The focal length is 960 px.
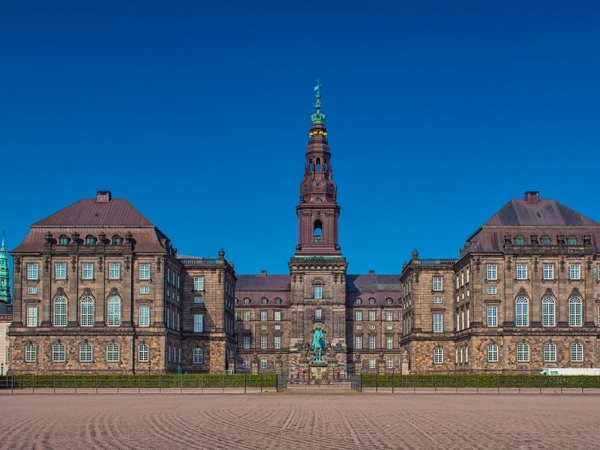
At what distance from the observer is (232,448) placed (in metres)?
28.9

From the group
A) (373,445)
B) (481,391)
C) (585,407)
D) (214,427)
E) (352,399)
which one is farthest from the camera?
(481,391)

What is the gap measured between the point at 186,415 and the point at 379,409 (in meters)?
10.3

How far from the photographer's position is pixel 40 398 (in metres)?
61.0

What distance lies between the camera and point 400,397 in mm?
63356

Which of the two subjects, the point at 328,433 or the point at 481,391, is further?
the point at 481,391

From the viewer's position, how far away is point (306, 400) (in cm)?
6000

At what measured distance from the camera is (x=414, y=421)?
39.7m

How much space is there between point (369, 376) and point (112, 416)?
130ft

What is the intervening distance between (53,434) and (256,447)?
27.8ft

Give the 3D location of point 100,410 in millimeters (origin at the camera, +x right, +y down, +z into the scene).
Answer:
(-9924, 9218, 47715)

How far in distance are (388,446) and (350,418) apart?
502 inches

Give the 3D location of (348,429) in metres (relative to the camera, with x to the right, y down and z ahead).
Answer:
(1.80, 7.57, 35.46)

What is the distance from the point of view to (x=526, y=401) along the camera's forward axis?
57.7 m

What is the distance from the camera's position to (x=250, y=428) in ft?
118

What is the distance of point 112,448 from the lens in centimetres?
2886

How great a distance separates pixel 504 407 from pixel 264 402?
14.0 metres

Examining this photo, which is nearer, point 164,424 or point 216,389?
point 164,424

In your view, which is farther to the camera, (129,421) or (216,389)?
(216,389)

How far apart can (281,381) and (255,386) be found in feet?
7.48

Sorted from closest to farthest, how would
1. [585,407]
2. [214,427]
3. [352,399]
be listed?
1. [214,427]
2. [585,407]
3. [352,399]

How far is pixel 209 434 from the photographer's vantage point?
33.6 meters

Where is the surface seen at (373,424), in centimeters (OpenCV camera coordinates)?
(295, 793, 3818)
